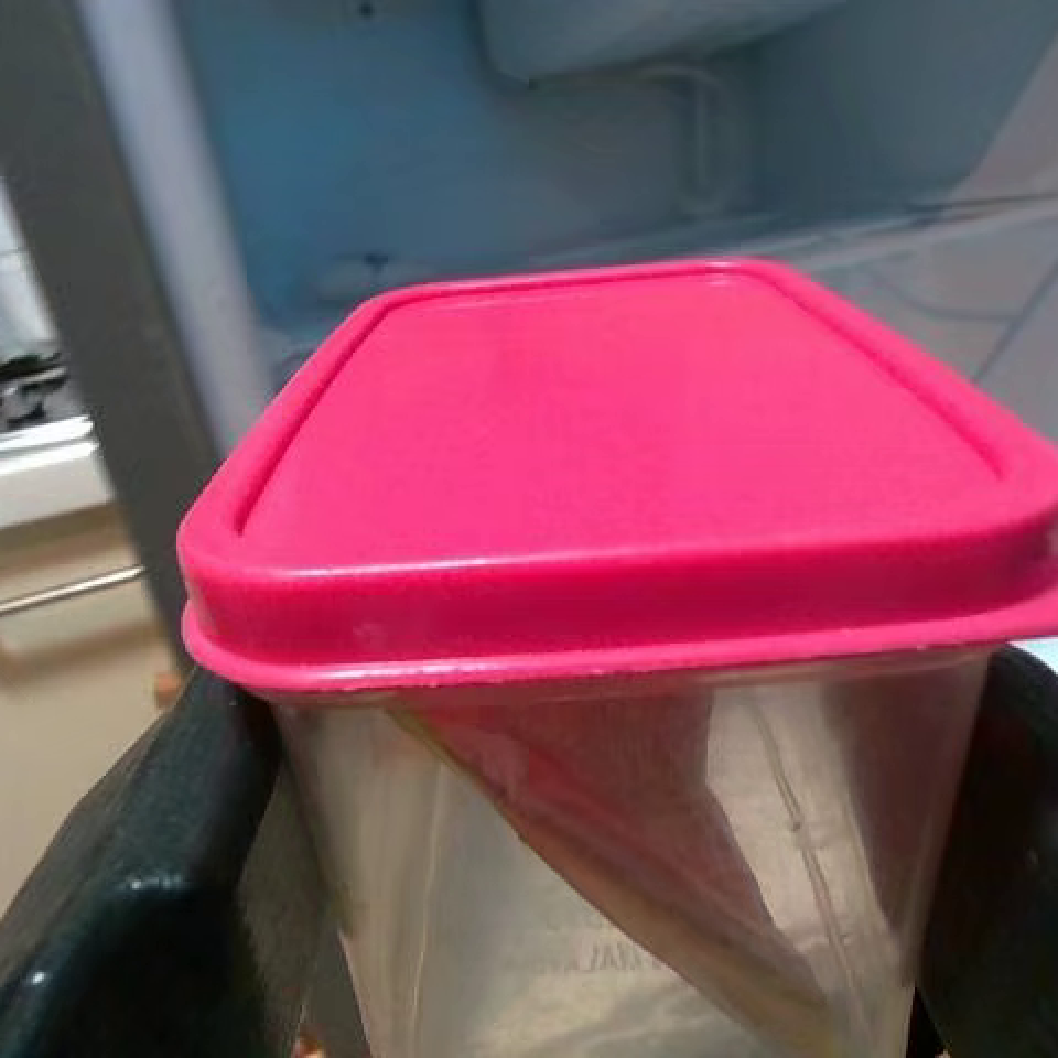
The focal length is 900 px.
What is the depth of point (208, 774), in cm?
6.5
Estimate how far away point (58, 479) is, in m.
0.577
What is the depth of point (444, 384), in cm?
9.2
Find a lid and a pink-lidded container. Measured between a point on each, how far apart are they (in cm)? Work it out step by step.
Lid: at (693, 463), depth ≈ 6.8 cm
Pink-lidded container: at (620, 578), depth ≈ 5.6 cm
Gap in the image plane ≈ 1.0 cm
Depth gap = 6.8 − 5.6 = 1.2 cm
Total distance = √(gap in the image plane² + depth gap²) = √(1.0² + 1.2²) = 1.6 cm
